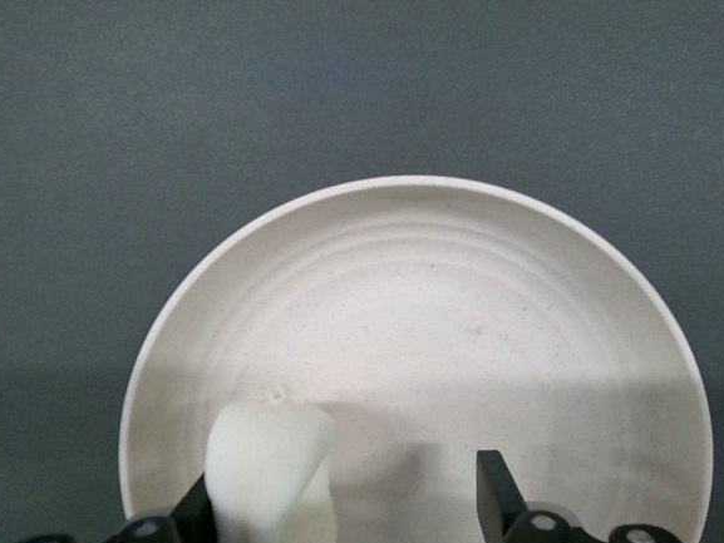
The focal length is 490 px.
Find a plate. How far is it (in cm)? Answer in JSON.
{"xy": [487, 326], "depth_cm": 17.9}
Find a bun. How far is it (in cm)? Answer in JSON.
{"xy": [271, 495], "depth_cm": 12.7}
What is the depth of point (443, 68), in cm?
17.2
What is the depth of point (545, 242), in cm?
16.0
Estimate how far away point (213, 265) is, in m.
0.157
